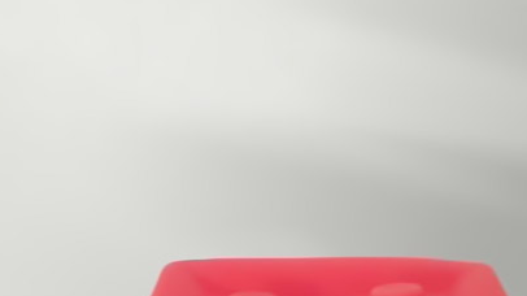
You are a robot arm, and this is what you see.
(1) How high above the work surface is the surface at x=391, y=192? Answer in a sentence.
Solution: Its height is 0.0 centimetres.
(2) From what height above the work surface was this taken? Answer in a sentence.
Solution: The camera is at 23.5 centimetres.
